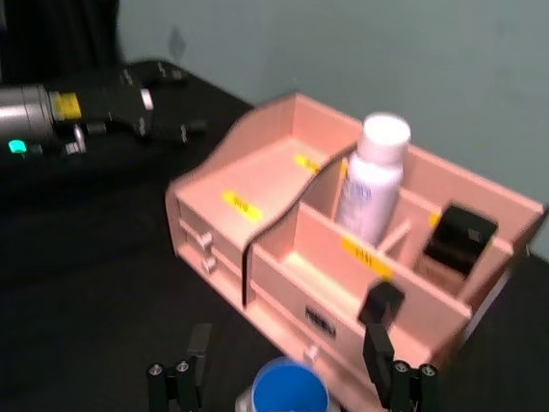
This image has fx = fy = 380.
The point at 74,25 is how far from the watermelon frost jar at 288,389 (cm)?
93.6
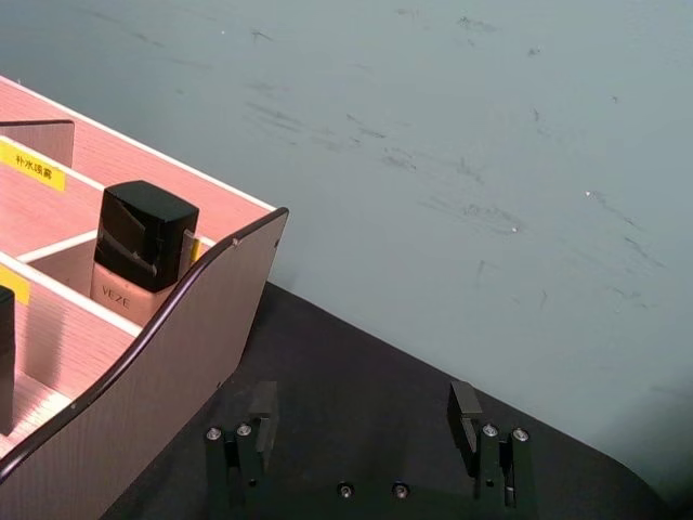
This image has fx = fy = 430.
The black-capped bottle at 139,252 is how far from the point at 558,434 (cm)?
39.3
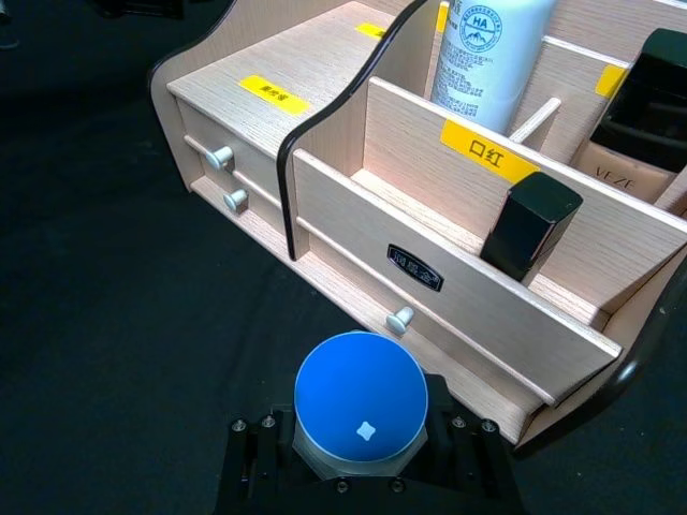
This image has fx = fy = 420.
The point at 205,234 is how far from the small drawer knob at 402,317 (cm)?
14.8
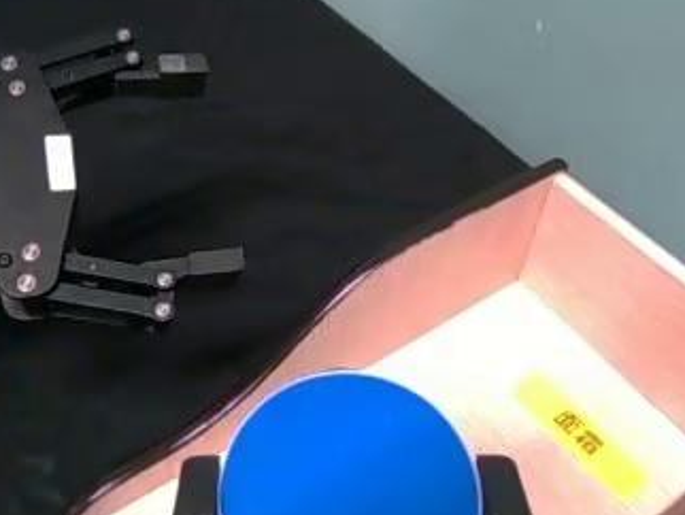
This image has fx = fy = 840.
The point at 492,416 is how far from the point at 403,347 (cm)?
3.8
